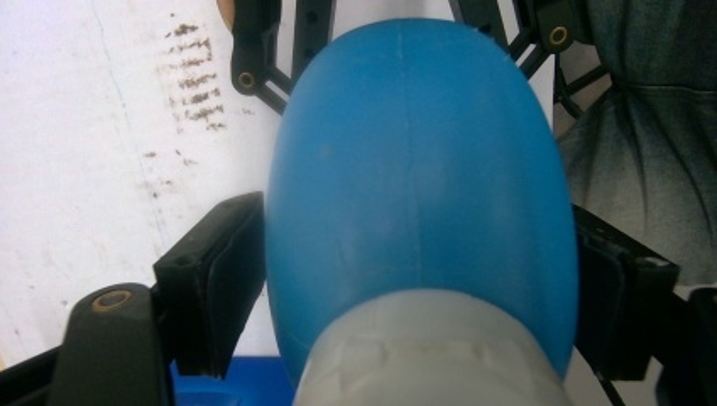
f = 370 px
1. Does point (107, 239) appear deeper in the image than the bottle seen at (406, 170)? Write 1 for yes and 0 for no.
1
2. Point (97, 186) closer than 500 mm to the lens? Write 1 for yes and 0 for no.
1
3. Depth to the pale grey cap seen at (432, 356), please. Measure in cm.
5 cm.
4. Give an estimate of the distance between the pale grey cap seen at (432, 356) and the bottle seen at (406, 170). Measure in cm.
3 cm.
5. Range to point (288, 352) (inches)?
3 in.
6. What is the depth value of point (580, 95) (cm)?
77 cm.
